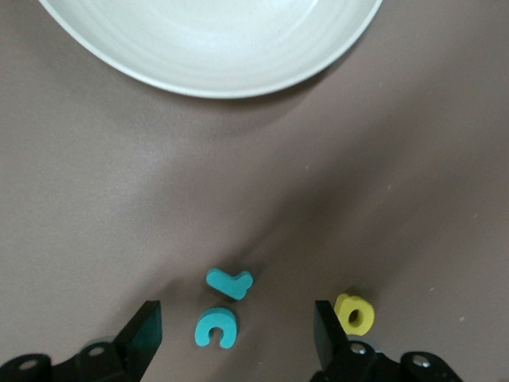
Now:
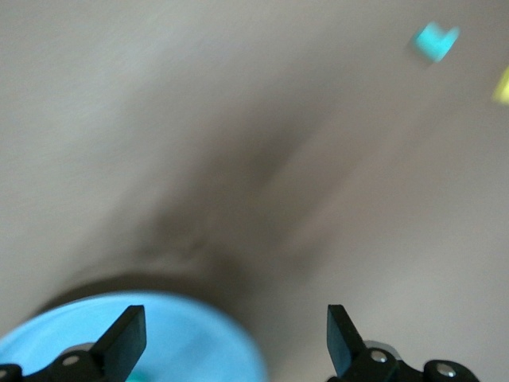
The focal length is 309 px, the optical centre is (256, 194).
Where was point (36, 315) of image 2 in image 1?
out of view
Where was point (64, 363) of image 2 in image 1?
on the gripper
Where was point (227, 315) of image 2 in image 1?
out of view
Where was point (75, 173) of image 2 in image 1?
out of view
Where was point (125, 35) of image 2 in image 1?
out of view
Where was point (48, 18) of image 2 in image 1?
out of view
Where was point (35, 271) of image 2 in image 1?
out of view
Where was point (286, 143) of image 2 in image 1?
out of view
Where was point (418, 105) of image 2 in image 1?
[224, 349]
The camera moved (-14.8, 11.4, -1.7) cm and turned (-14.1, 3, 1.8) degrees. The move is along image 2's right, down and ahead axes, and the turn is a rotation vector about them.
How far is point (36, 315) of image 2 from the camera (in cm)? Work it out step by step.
Match in image 1: out of view, so can't triangulate
Estimated depth ≈ 21.0 cm
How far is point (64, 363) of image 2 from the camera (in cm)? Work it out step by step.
Match in image 1: it moves with the camera, so can't triangulate
Estimated depth ≈ 10.1 cm
